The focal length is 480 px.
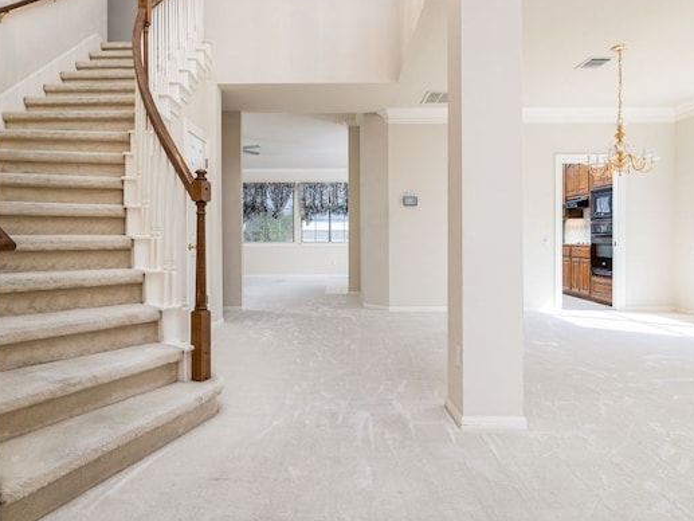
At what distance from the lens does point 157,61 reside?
384 centimetres

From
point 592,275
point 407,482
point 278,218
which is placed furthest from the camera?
point 278,218

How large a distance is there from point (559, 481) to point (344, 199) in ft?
36.7

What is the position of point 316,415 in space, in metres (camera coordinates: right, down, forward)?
(-0.18, 0.86, 2.71)

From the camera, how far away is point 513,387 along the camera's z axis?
2.50 m

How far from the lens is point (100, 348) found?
2476 millimetres

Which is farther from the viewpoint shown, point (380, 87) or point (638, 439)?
point (380, 87)

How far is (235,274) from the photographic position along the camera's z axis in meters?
6.52

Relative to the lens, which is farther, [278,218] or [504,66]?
[278,218]

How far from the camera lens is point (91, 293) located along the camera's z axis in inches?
104

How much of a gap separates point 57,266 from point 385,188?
4.50 metres

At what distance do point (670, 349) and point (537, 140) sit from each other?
3320 millimetres

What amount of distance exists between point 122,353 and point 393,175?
4.69m

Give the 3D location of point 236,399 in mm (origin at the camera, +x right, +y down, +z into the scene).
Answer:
(-674, 845, 2940)

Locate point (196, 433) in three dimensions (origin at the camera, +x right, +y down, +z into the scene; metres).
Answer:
(-0.76, 0.87, 2.43)

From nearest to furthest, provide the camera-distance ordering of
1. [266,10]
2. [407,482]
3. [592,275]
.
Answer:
1. [407,482]
2. [266,10]
3. [592,275]

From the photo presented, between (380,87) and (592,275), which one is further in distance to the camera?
(592,275)

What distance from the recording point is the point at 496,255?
8.09 feet

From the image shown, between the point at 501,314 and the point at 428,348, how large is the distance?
1.92m

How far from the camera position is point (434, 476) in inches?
80.7

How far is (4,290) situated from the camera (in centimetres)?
229

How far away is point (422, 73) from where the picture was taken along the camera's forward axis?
4.89m

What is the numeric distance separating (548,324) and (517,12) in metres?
3.97
